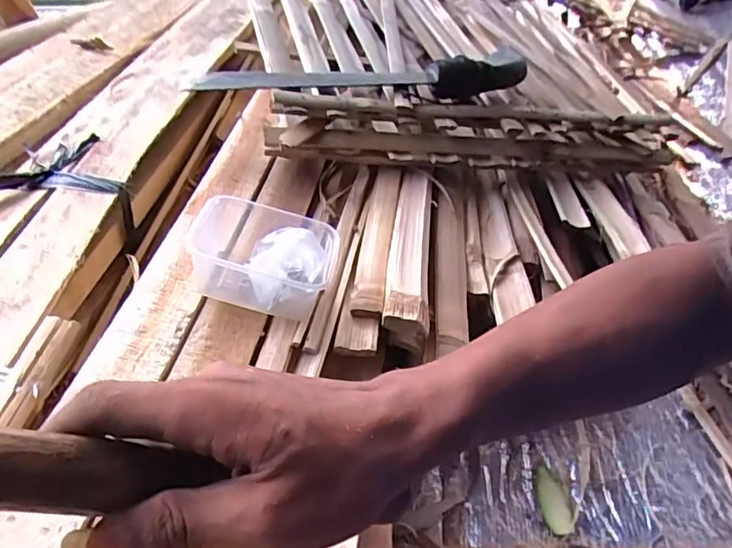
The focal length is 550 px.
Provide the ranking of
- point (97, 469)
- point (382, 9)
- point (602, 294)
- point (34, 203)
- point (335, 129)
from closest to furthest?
point (97, 469) → point (602, 294) → point (34, 203) → point (335, 129) → point (382, 9)

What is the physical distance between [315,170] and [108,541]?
1.393ft

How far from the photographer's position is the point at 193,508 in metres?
0.181

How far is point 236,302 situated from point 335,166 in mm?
212

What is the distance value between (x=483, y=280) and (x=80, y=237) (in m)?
0.346

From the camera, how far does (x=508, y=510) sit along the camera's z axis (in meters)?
0.472

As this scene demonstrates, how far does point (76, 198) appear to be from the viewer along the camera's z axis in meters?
0.458

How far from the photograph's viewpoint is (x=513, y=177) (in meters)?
0.627

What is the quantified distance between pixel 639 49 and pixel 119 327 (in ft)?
3.946

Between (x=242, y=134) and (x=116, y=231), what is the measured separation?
0.549ft

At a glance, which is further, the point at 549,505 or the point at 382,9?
the point at 382,9

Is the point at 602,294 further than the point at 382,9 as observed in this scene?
No

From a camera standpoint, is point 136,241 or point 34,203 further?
point 136,241

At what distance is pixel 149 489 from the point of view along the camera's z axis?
0.185m

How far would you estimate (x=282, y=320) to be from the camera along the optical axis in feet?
1.354

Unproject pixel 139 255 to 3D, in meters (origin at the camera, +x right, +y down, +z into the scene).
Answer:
(-0.223, -0.019, 0.538)

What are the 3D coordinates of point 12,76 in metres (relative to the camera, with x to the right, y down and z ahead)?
(-0.387, -0.216, 0.593)

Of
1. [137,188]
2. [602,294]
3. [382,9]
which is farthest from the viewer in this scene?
[382,9]

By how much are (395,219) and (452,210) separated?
0.233ft

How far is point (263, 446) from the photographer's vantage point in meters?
0.185

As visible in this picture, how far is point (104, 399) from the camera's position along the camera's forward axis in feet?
0.606

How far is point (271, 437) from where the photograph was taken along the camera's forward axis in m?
0.186

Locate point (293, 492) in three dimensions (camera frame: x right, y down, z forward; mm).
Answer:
(-24, 73, 182)
